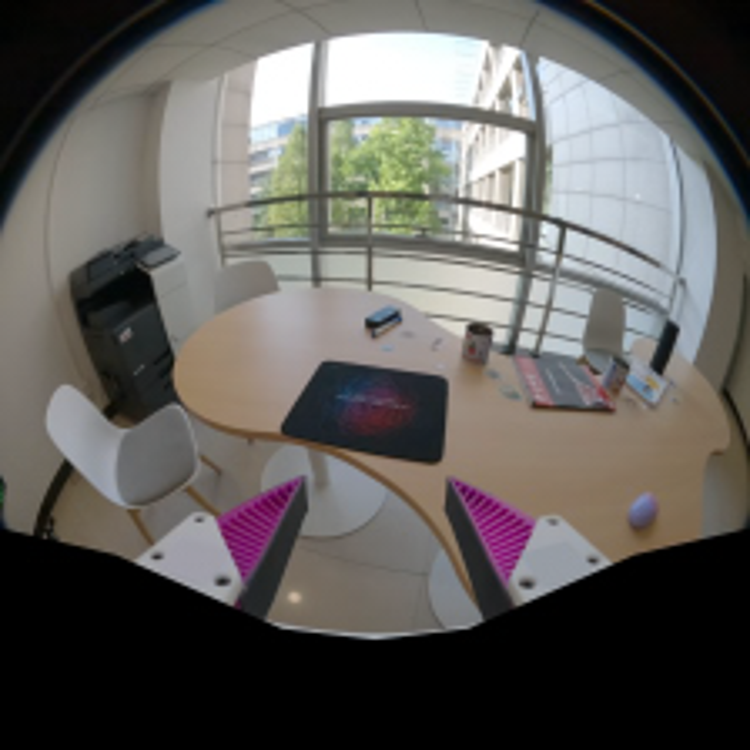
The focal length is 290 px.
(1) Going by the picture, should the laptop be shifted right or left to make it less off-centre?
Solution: left
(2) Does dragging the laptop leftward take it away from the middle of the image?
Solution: no
